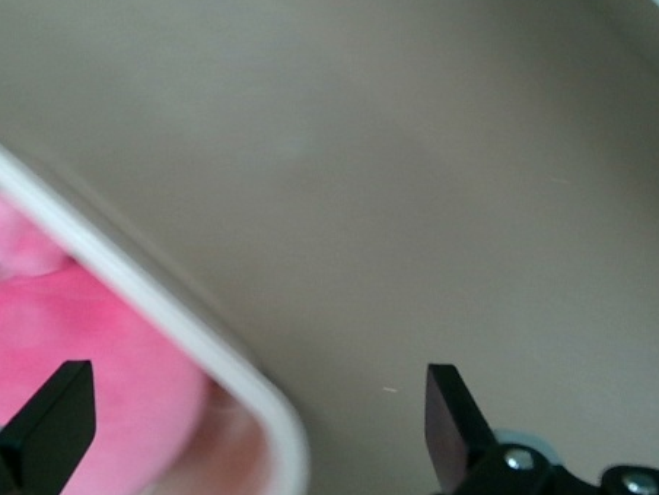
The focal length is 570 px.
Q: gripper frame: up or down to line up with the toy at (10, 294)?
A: You'd move down.
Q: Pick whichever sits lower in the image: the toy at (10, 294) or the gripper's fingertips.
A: The gripper's fingertips are lower in the image.
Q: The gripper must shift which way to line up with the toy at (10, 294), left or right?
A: Left, that's it.
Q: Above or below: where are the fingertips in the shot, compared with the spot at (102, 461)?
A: In the shot, the fingertips are above the spot at (102, 461).
